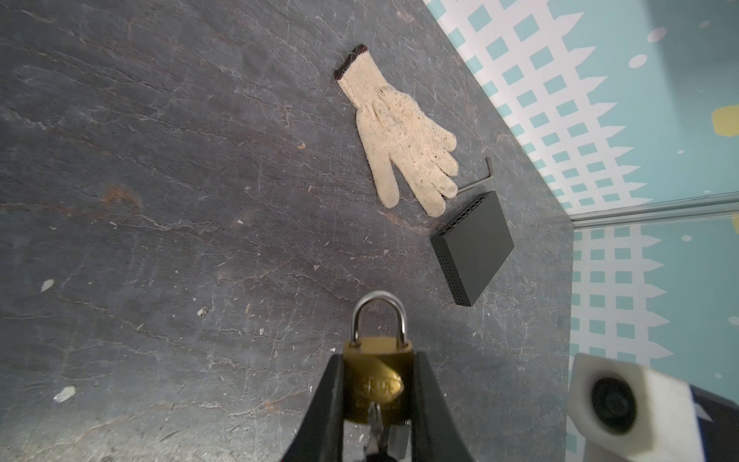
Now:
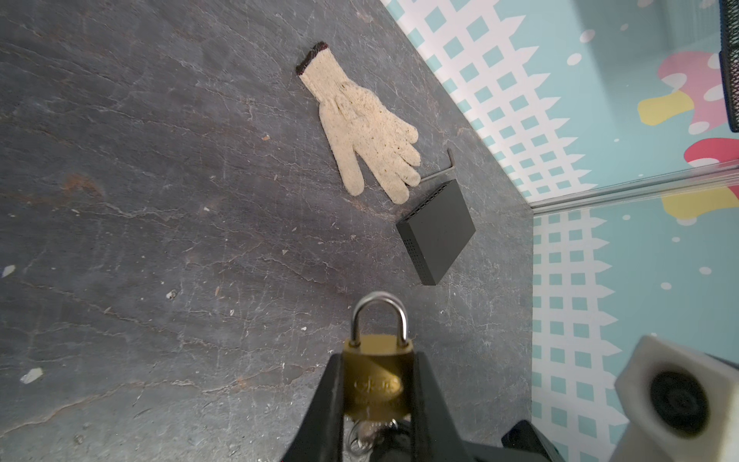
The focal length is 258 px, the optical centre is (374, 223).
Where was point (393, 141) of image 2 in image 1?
[431, 150]
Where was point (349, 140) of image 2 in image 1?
[385, 149]
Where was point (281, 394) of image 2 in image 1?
hidden
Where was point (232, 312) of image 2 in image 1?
[262, 331]
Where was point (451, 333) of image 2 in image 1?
[484, 357]
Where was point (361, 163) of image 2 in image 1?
[396, 172]
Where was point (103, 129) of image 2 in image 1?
[143, 139]
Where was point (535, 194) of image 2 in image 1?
[576, 206]
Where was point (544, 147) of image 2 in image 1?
[592, 157]
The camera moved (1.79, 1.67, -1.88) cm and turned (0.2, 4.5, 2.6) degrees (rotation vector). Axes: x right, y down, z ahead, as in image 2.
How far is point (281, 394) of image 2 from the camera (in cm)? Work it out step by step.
In image 1: hidden, so can't triangulate
Estimated depth ≈ 24.1 cm
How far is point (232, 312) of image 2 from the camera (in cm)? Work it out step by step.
In image 1: (262, 331)
Lens distortion: small
Without the rotation = (262, 331) rotated by (-0.2, -4.5, -2.6) degrees = (242, 342)
Parallax in y = 342 - 312 = 30 px
Pixels from centre = 342 - 223 = 119 px
Depth = (focal length · move down - pixels from centre · move ahead) / parallax = (258 · 1.67 - 119 · (-1.88)) / 30 = (430.86 - (-223.72)) / 30 = 654.58 / 30 = 21.8 cm
